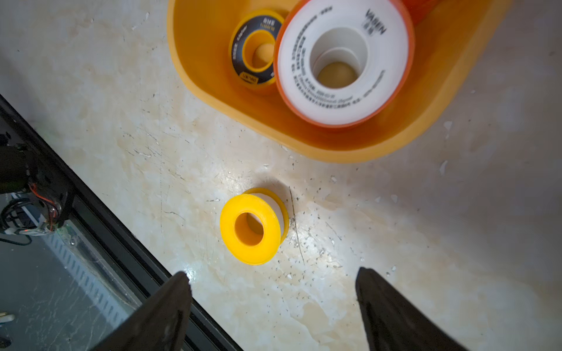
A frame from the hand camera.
the yellow roll at (252,246) left-right offset from the jaws: left by 2.0 centimetres
fingertip offset to the shallow yellow-orange plastic storage box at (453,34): right by 8.4 centimetres; up by 10.0 centimetres; forward by 4.7 centimetres
measured depth of the yellow roll at (252,246): 16.8 centimetres
